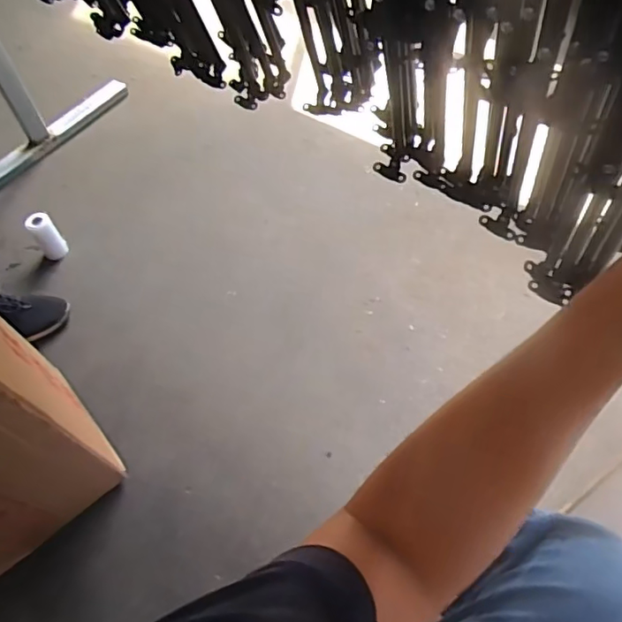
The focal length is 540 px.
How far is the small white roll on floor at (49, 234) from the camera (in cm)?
115.9
